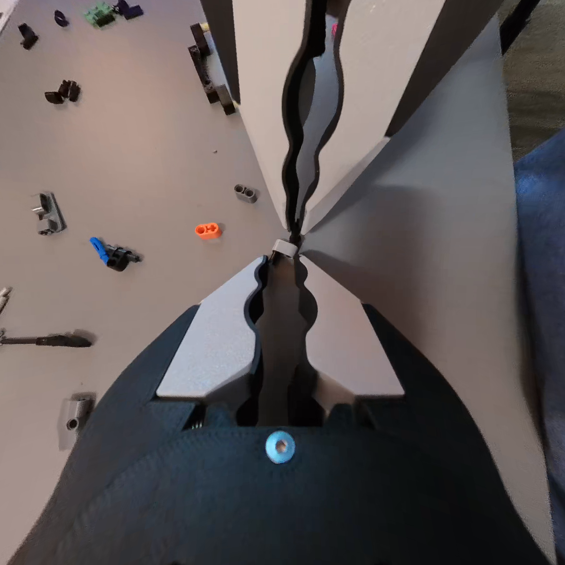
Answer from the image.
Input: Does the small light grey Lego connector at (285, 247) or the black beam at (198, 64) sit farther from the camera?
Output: black beam
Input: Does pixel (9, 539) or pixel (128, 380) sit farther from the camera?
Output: pixel (9, 539)
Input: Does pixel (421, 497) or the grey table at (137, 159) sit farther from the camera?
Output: grey table at (137, 159)
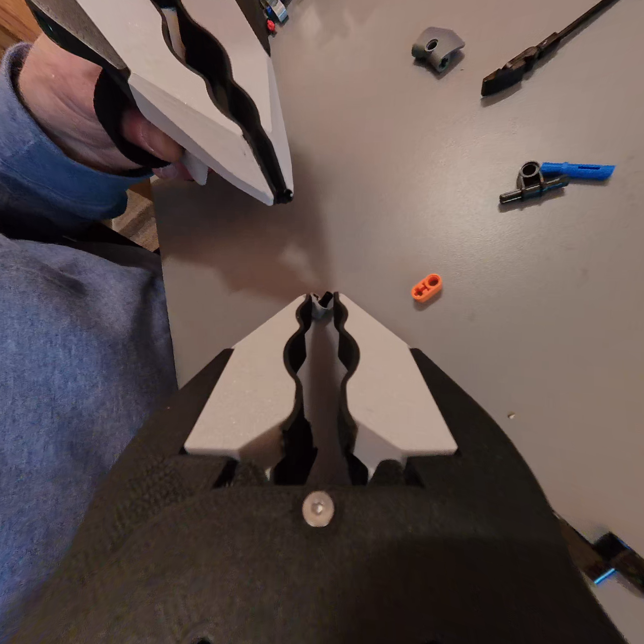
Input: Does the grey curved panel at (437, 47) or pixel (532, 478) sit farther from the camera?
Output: grey curved panel at (437, 47)
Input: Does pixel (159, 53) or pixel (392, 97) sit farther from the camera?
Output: pixel (392, 97)
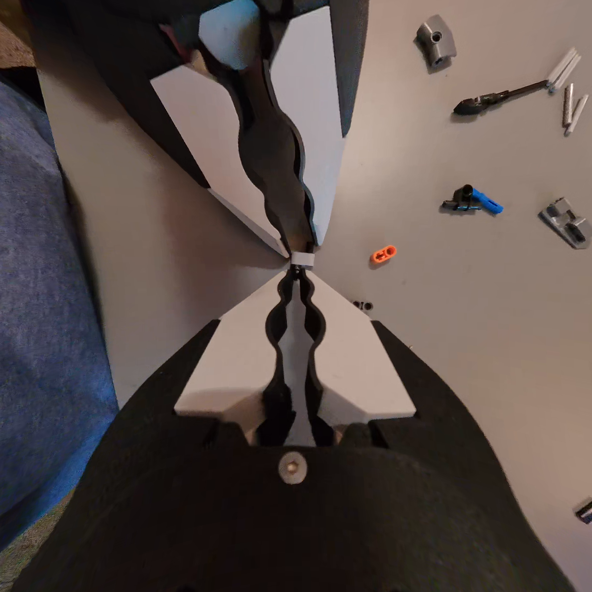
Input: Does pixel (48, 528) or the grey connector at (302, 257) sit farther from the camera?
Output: pixel (48, 528)
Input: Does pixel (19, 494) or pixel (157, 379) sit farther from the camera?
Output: pixel (19, 494)
